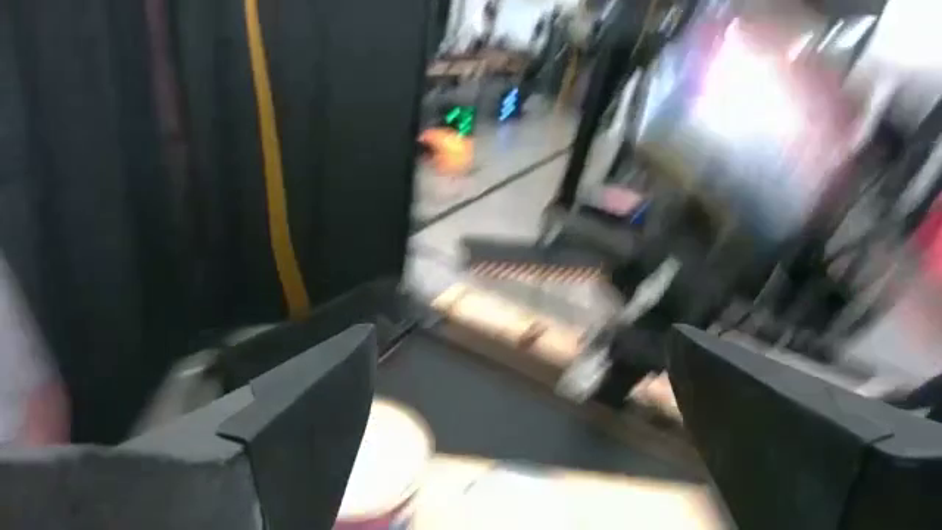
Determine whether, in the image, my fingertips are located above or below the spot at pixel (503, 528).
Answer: The fingertips appear above the spot at pixel (503, 528) in the image.
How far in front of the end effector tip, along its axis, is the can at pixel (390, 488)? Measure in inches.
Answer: It's 4.1 in.
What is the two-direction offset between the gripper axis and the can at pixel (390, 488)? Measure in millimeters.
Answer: The alignment correction needed for the can at pixel (390, 488) in the end effector's frame is 56 mm to the left and 142 mm down.
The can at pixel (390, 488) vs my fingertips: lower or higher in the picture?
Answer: In the picture, the can at pixel (390, 488) appears lower than the fingertips.
